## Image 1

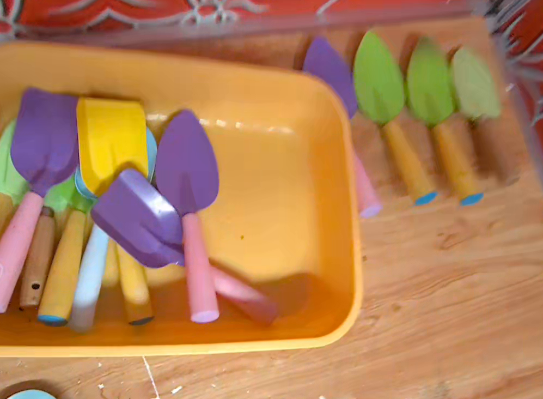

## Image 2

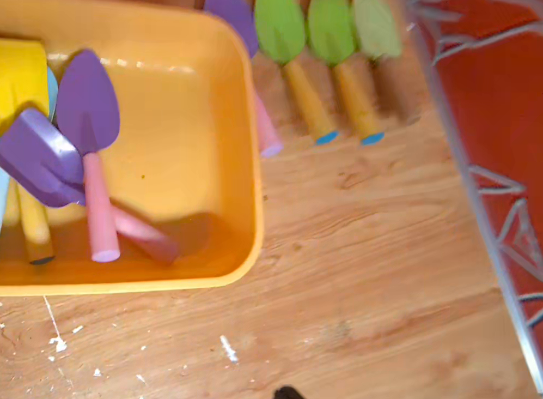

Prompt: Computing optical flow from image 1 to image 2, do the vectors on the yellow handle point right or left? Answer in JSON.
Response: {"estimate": "left"}

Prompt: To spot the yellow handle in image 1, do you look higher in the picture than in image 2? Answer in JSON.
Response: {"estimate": "no"}

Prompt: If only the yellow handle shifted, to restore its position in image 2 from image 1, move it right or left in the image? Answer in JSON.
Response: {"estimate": "left"}

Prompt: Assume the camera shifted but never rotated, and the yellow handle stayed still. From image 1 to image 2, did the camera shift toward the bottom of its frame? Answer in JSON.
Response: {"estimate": "yes"}

